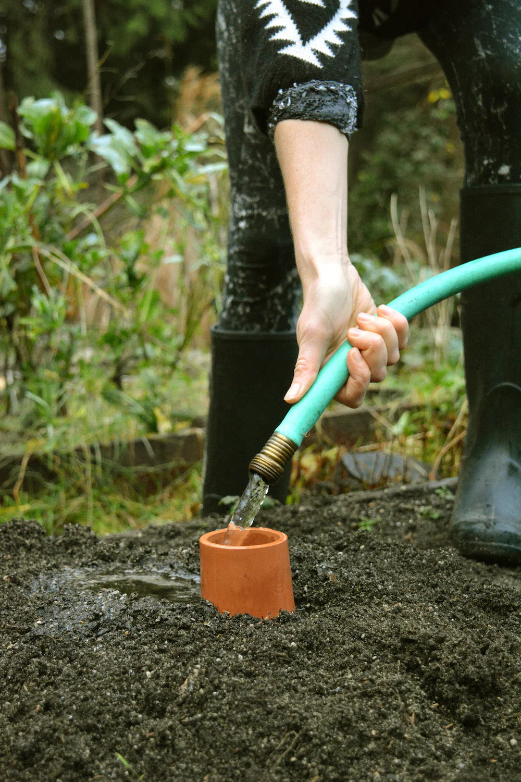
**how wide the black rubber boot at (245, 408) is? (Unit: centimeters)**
9.6

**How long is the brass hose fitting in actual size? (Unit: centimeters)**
4.3

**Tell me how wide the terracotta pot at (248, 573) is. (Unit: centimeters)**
9.0

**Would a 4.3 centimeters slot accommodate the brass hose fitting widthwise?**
Yes

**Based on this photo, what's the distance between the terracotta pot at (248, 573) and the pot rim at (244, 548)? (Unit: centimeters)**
2.4

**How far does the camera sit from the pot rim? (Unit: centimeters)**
100.0

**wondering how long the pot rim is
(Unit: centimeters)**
8.7

